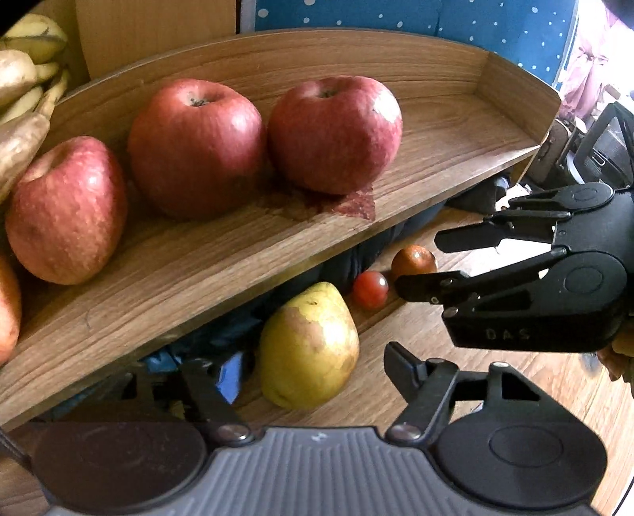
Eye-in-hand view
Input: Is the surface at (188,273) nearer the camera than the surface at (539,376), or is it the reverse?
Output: The surface at (188,273) is closest.
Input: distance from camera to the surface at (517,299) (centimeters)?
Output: Roughly 10.3 cm from the viewpoint.
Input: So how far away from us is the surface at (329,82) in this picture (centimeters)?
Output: It's 12.1 cm away.
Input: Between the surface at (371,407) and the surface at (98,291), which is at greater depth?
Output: The surface at (371,407) is deeper.
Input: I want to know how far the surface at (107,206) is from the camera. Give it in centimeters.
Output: I'd say 9.2 cm.
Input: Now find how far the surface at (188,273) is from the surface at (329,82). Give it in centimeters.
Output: Looks like 11.1 cm.
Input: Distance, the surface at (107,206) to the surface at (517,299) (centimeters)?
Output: roughly 17.2 cm
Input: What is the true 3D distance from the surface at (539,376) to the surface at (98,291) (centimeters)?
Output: Somewhere around 29.2 cm.
